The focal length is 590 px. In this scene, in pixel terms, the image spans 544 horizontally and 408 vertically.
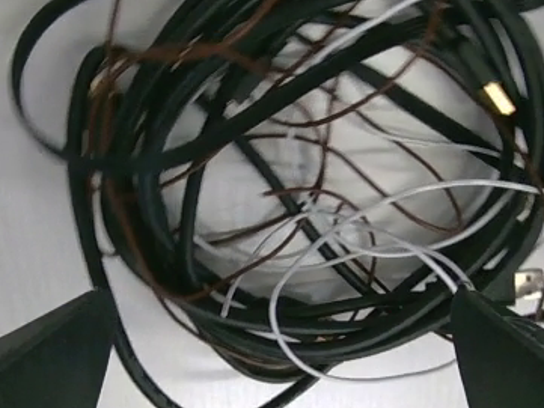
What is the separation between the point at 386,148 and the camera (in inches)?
9.06

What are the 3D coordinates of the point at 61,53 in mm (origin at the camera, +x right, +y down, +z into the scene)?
(-70, -49, 196)

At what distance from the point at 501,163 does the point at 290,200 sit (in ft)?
0.279

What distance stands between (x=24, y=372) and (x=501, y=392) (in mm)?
88

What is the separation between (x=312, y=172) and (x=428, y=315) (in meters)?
0.073

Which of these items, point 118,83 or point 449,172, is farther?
point 449,172

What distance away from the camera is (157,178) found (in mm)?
202

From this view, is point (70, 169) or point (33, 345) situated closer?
point (33, 345)

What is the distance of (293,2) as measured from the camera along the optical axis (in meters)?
0.199

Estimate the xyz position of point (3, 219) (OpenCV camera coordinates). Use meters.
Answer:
(-0.096, 0.006, 0.208)

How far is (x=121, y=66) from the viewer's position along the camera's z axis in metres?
0.197

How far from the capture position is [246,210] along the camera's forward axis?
224 millimetres

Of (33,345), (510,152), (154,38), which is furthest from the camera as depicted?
(510,152)

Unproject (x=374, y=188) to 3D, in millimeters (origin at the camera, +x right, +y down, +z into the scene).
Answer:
(39, -6, 234)

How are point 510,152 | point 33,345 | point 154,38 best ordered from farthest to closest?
1. point 510,152
2. point 154,38
3. point 33,345

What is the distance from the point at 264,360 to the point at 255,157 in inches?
3.13

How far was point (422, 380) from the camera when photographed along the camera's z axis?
26.6cm

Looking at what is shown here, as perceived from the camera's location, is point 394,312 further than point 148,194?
Yes

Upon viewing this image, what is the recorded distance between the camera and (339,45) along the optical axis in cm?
20.9

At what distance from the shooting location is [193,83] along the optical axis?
19.7 centimetres

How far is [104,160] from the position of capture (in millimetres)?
197

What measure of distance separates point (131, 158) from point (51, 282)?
0.199 ft

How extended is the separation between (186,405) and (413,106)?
154mm
